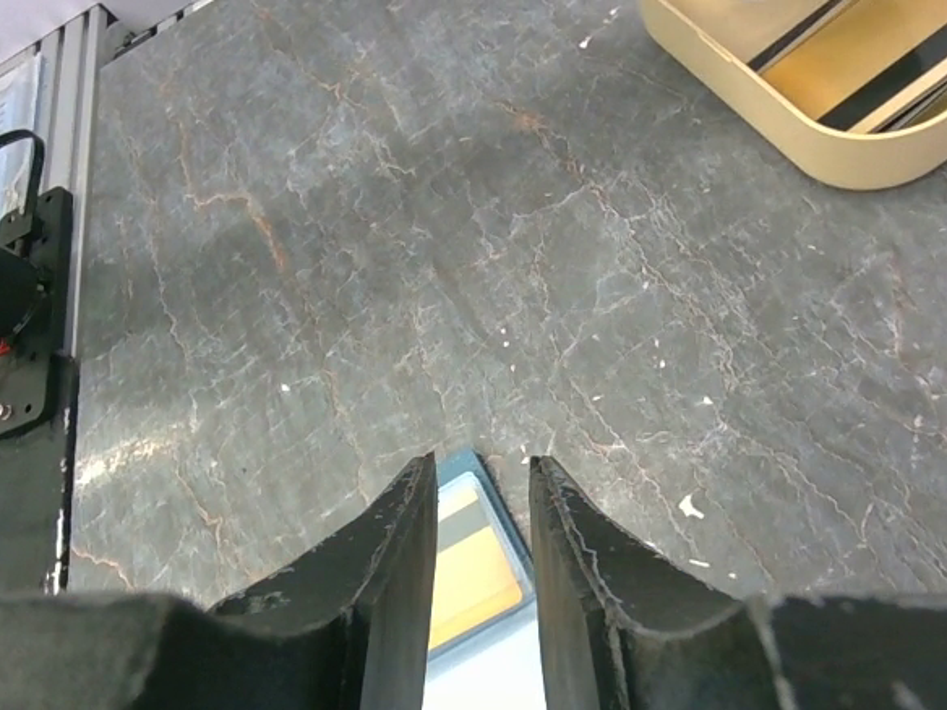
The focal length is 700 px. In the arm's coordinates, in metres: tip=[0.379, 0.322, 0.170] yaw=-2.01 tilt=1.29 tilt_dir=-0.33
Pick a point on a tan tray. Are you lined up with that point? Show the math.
Tan tray: pixel (848, 161)
Going straight down, the gripper lands at: (619, 566)
Offset right in the image ≈ 0.108 m
Offset up in the image ≈ 0.150 m
Image right, in the arm's axes = (cos(yaw), sin(yaw)) = (cos(-2.01), sin(-2.01)) = (-0.425, -0.905)
Image up, in the arm's axes = (-sin(yaw), cos(yaw)) = (0.905, -0.425)
Move = offset right × image right + offset up × image up = 0.108 × (-0.425, -0.905) + 0.150 × (0.905, -0.425) = (0.090, -0.161) m
Target = tip + move = (0.379, 0.322) + (0.090, -0.161) = (0.469, 0.161) m
Distance to move = √(0.090² + (-0.161)²) = 0.184 m
Lined up (within 0.02 m)? 0.184 ≥ 0.02, so no
